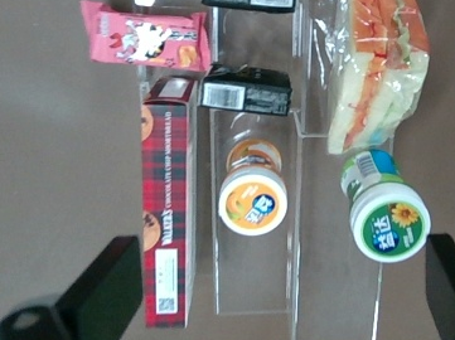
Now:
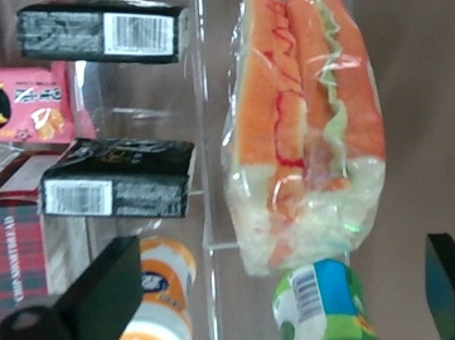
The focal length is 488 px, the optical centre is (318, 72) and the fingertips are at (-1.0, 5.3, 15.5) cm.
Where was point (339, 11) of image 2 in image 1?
out of view
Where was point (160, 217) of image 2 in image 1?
[269, 116]
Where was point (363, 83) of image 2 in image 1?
[417, 21]
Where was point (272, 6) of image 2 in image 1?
out of view
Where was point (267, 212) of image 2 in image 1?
[361, 87]
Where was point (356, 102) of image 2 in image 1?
[413, 29]
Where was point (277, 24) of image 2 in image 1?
out of view
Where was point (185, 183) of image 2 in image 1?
[290, 93]
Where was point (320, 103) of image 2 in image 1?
[394, 29]
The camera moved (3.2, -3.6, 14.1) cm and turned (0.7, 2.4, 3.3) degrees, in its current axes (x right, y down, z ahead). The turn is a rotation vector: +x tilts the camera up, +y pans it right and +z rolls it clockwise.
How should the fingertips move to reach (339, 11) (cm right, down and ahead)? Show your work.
Match in image 1: out of view, so can't triangulate
Depth ≈ 21.1 cm
Right of the camera = (x − centre x) × depth ÷ focal length = (339 − 318) × 21.1 ÷ 488 = 0.9 cm
Down from the camera = (y − centre y) × depth ÷ focal length = (11 − 72) × 21.1 ÷ 488 = -2.6 cm
Offset = (right, down, depth) − fingertips = (0.9, -2.6, 21.1) − (-1.0, 5.3, 15.5) = (1.9, -7.9, 5.6) cm
Between the fingers? no
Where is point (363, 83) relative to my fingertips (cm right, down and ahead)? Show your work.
Match in image 1: (417, 21)
Lens distortion: small
Without the rotation = (417, 21) rotated by (-0.7, -2.4, -3.3) degrees = (393, 22)
Disparity in y = 22 − 83 = -61 px
Pixels from centre = 22 − 72 = -50 px
Depth = (focal length × move down − pixels from centre × move ahead) ÷ disparity = (488 × (-3.6) − (-50) × 14.1) ÷ (-61) = (-1756.8 − (-705)) ÷ (-61) = -1051.8 ÷ (-61) = 17.2 cm
Right of the camera = (x − centre x) × depth ÷ focal length = (363 − 318) × 17.2 ÷ 488 = 1.6 cm
Down from the camera = (y − centre y) × depth ÷ focal length = (83 − 72) × 17.2 ÷ 488 = 0.4 cm
Offset = (right, down, depth) − fingertips = (1.6, 0.4, 17.2) − (-1.0, 5.3, 15.5) = (2.6, -4.9, 1.7) cm
Between the fingers? no
